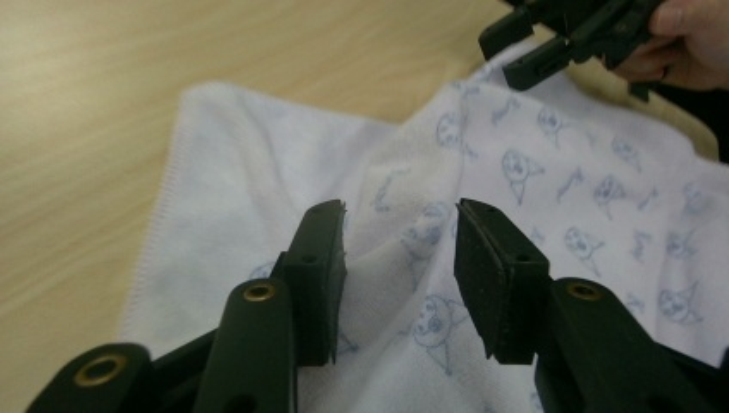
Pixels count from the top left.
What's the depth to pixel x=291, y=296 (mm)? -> Relative to the camera, pixel x=291, y=296 sits at a depth of 72 mm.
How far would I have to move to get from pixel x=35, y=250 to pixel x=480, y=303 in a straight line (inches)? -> distance from pixel x=35, y=250 to pixel x=480, y=303 is roughly 5.8 in
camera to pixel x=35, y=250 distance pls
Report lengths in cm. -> Seen from the camera, pixel x=35, y=250 lies at a depth of 12.8 cm.
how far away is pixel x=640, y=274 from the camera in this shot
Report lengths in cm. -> The distance from the camera to pixel x=640, y=274 is 20.6 cm.
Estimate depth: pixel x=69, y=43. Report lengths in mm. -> Pixel x=69, y=43 sits 188 mm from the camera.
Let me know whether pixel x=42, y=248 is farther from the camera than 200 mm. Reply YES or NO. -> NO
